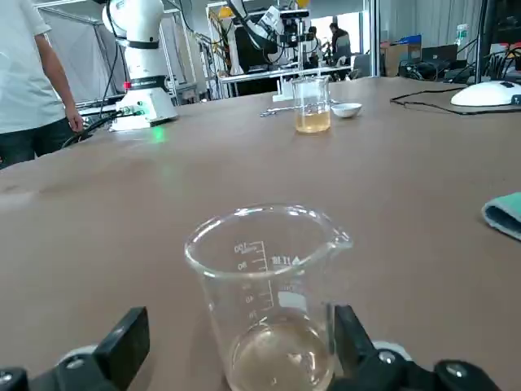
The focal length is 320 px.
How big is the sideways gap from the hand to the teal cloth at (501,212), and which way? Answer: right by 7.4 inches
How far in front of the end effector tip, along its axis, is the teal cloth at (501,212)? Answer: approximately 3.3 inches
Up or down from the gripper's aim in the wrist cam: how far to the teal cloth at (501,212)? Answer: up by 1.3 inches
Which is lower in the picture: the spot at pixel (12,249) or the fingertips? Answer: the fingertips
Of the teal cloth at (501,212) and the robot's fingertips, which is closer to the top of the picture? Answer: the teal cloth at (501,212)
